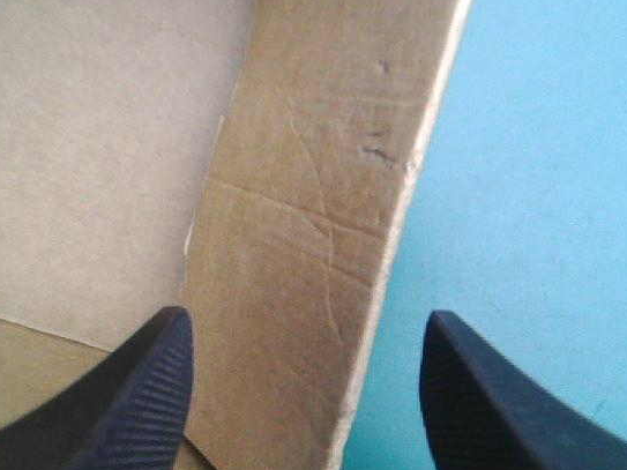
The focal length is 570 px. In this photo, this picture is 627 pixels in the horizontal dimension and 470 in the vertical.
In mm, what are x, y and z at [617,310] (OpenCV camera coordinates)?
(132, 32, 257)

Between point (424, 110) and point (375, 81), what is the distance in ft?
0.075

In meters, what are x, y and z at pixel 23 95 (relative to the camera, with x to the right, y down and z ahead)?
(-0.133, -0.064, 0.257)

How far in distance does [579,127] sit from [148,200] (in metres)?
0.193

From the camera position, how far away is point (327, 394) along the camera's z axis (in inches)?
6.17

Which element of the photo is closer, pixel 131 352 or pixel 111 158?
pixel 131 352

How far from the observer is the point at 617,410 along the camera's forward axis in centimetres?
26.1

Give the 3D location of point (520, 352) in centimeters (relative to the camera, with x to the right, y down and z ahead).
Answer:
(9.1, 5.2, 26.1)

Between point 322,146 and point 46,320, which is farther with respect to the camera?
point 46,320

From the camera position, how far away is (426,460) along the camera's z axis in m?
0.267

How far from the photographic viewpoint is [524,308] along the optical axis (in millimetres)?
259

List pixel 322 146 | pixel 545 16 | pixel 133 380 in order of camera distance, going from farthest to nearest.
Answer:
pixel 545 16 → pixel 322 146 → pixel 133 380

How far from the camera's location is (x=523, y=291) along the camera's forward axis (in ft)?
0.846

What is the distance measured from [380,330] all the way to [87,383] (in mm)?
188

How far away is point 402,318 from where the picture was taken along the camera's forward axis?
10.31 inches

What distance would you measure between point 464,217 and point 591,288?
62mm

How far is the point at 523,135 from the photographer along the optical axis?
25.0 centimetres

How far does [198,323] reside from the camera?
0.218 metres

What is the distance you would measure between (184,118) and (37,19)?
0.080 meters

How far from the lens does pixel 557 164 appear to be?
0.824 ft

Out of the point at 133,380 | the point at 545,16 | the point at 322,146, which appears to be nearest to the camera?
the point at 133,380

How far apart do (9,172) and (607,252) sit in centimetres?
27.0

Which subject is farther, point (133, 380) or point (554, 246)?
point (554, 246)
